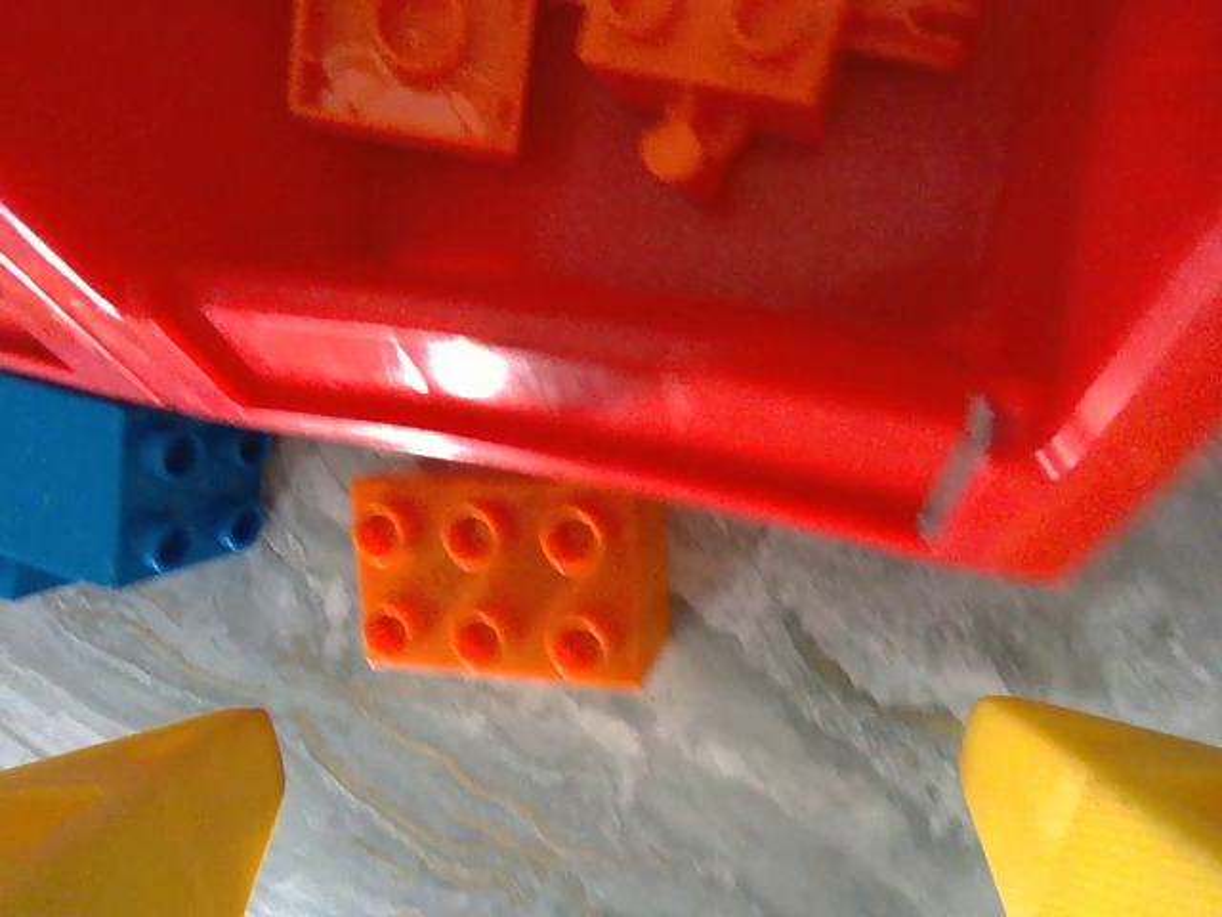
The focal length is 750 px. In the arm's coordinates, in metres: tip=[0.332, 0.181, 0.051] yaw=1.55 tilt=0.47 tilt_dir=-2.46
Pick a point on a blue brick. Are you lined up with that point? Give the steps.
Blue brick: at (121, 495)
Where the gripper would land: (679, 659)
Offset right in the image ≈ -0.085 m
Offset up in the image ≈ 0.028 m
Image right, in the arm's axes = (cos(yaw), sin(yaw)) = (cos(1.55), sin(1.55)) = (0.021, 1.000)
Image up, in the arm's axes = (-sin(yaw), cos(yaw)) = (-1.000, 0.021)
Move = offset right · image right + offset up · image up = -0.085 · (0.021, 1.000) + 0.028 · (-1.000, 0.021) = (-0.030, -0.084) m
Target = tip + move = (0.332, 0.181) + (-0.030, -0.084) = (0.302, 0.097) m
Distance to move = √((-0.030)² + (-0.084)²) = 0.089 m
Lined up (within 0.02 m)? 0.089 ≥ 0.02, so no
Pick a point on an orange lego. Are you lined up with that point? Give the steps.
Orange lego: at (510, 577)
Where the gripper would land: (679, 659)
Offset right in the image ≈ -0.021 m
Offset up in the image ≈ 0.016 m
Image right, in the arm's axes = (cos(yaw), sin(yaw)) = (cos(1.55), sin(1.55)) = (0.021, 1.000)
Image up, in the arm's axes = (-sin(yaw), cos(yaw)) = (-1.000, 0.021)
Move = offset right · image right + offset up · image up = -0.021 · (0.021, 1.000) + 0.016 · (-1.000, 0.021) = (-0.016, -0.021) m
Target = tip + move = (0.332, 0.181) + (-0.016, -0.021) = (0.316, 0.160) m
Distance to move = √((-0.016)² + (-0.021)²) = 0.026 m
Lined up (within 0.02 m)? 0.026 ≥ 0.02, so no
